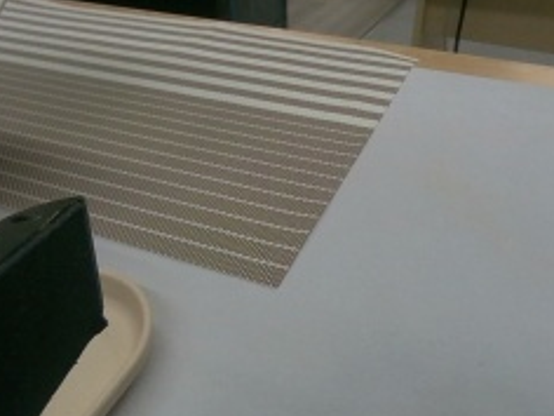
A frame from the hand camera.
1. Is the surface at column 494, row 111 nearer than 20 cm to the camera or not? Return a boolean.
false
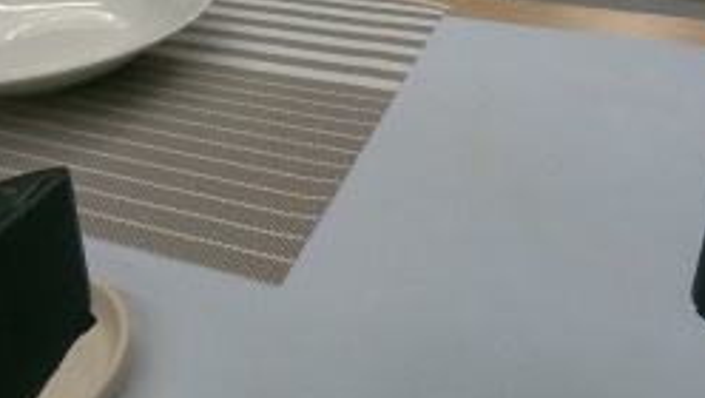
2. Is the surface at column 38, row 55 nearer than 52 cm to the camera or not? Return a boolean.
true
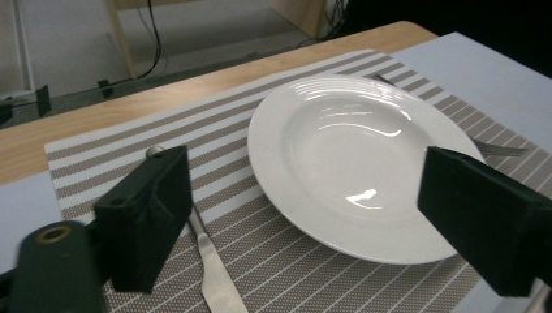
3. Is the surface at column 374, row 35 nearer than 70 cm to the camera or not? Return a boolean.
true
